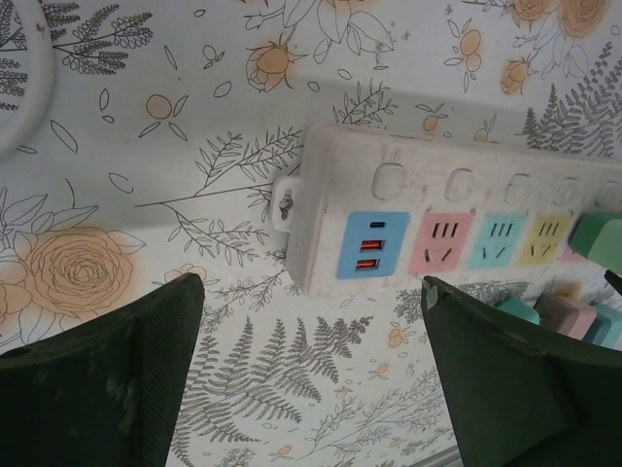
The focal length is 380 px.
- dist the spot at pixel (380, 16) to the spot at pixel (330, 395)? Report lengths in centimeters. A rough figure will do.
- About 23 centimeters.
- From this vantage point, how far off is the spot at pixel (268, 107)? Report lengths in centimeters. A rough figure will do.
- About 16 centimeters.
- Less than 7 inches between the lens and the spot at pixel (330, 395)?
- no
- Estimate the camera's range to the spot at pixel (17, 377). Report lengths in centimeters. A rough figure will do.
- 6 centimeters.
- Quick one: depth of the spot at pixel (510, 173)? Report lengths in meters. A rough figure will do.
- It's about 0.19 meters away.
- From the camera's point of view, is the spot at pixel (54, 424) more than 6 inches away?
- no
